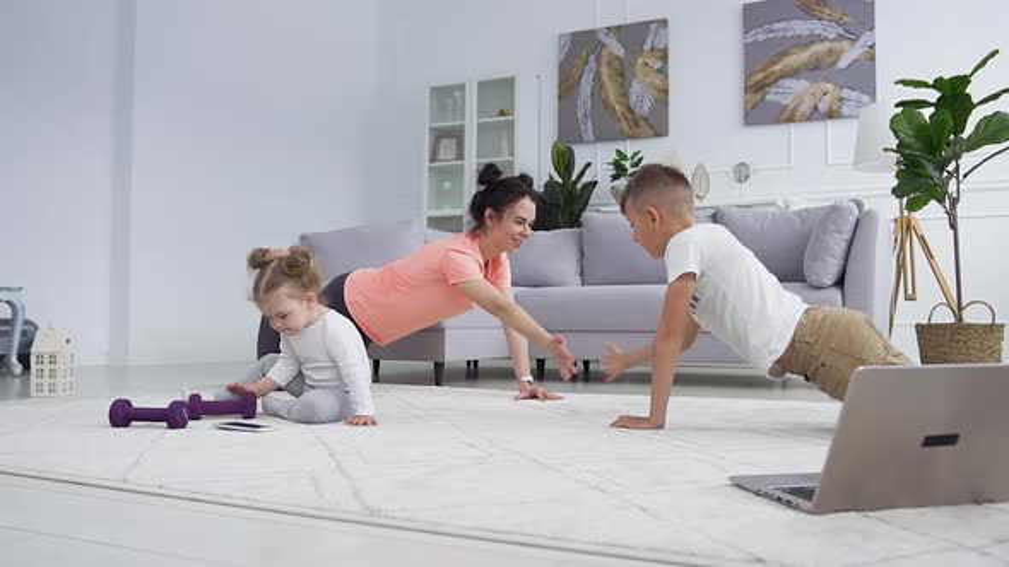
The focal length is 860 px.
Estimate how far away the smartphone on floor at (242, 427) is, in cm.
204.7
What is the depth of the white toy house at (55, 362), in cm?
305.9
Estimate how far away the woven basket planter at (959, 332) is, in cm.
310.2
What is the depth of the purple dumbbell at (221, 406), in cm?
227.0
